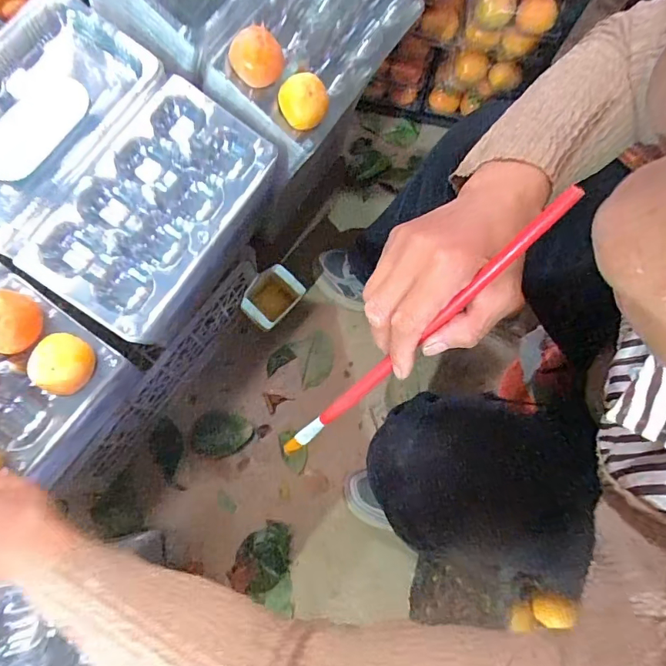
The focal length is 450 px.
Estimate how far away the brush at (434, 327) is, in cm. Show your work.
Edge pixels: (289, 453), (581, 189)
Physical span across the view ≈ 25.9 cm
Span in the image = √((581 - 289)² + (453 - 189)²) = 394 px
Depth = focal length · physical span / span in the image = 450 · 25.9 / 394 = 29.6 cm
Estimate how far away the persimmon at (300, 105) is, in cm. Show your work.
Edge pixels: (303, 71), (303, 132)
Physical span across the view ≈ 6.5 cm
Span in the image = 132 - 71 = 61 px
Depth = focal length · physical span / span in the image = 450 · 6.5 / 61 = 48.0 cm
